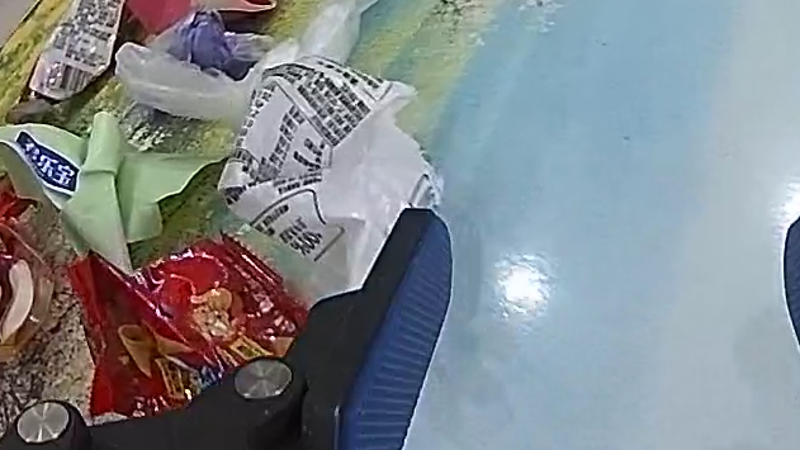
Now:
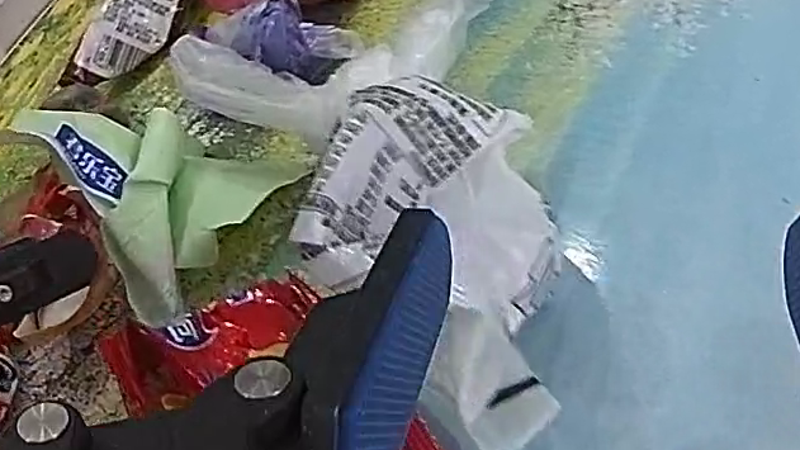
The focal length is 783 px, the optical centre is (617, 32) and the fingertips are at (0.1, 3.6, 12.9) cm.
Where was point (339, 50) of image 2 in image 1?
[258, 52]
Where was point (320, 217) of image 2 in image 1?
[240, 165]
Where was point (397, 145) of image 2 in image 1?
[301, 109]
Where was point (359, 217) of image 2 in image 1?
[271, 166]
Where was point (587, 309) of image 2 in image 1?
[465, 240]
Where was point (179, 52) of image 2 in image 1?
[121, 61]
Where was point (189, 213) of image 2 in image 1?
[134, 194]
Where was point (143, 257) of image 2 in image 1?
[97, 237]
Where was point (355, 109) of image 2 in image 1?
[266, 82]
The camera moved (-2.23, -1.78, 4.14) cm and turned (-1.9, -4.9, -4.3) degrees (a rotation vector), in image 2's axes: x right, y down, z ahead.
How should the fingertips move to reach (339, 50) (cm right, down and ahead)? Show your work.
Match in image 1: (258, 52)
Lens distortion: noticeable, but triangulation still works here
Without the rotation = (258, 52) rotated by (1.9, 4.9, 4.3) degrees = (337, 2)
Shift in y = 2 - 50 = -48 px
Pixels from centre = 2 - 32 = -30 px
Depth = (focal length * move down - pixels from centre * move ahead) / shift = (783 * (-1.78) - (-30) * 4.14) / (-48) = (-1393.74 - (-124.2)) / (-48) = -1269.54 / (-48) = 26.4 cm
Right of the camera ~ -9.9 cm
Down from the camera ~ 0.6 cm
Offset = (right, down, depth) - fingertips = (-9.9, 0.6, 26.4) - (0.1, 3.6, 12.9) = (-10.0, -3.0, 13.5) cm
If I closed now, would that point be between the fingertips? no
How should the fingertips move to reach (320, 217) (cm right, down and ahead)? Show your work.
Match in image 1: (240, 165)
Lens distortion: noticeable, but triangulation still works here
Without the rotation = (240, 165) rotated by (1.9, 4.9, 4.3) degrees = (313, 109)
Shift in y = 109 - 217 = -108 px
Pixels from centre = 109 - 32 = 77 px
Depth = (focal length * move down - pixels from centre * move ahead) / shift = (783 * (-1.78) - 77 * 4.14) / (-108) = (-1393.74 - 318.78) / (-108) = -1712.52 / (-108) = 15.9 cm
Right of the camera ~ -6.5 cm
Down from the camera ~ 4.0 cm
Offset = (right, down, depth) - fingertips = (-6.5, 4.0, 15.9) - (0.1, 3.6, 12.9) = (-6.6, 0.4, 3.0) cm
If I closed now, would that point be between the fingertips? no
